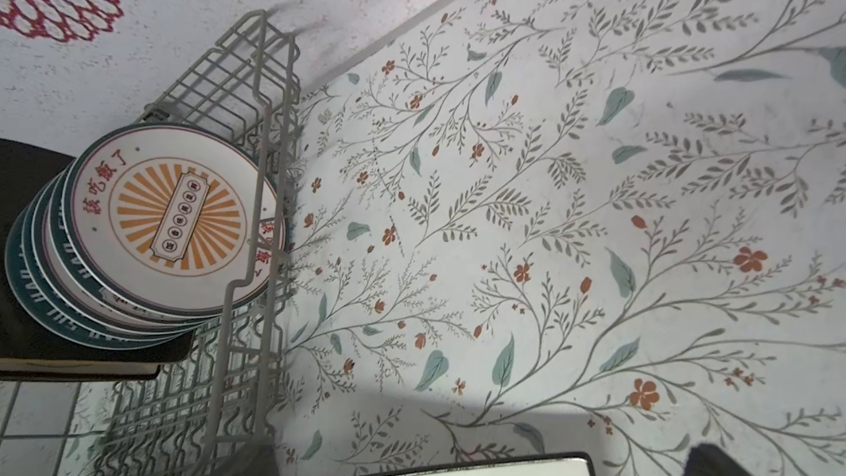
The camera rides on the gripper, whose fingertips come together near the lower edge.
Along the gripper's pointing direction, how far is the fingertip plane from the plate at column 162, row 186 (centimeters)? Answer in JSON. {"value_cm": 31.0}
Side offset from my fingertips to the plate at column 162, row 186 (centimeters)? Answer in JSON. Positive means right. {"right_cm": -29.2}
